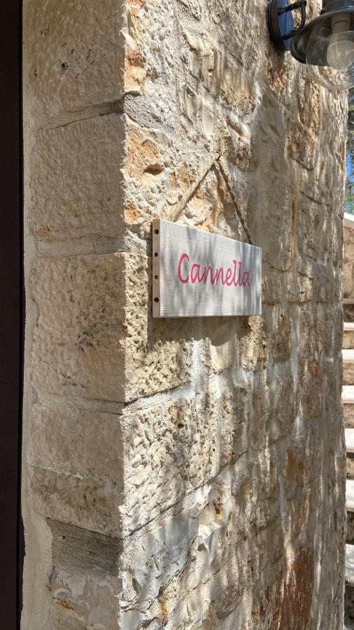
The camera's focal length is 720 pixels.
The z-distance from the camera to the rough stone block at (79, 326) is 4 feet.
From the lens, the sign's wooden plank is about 5 feet away.
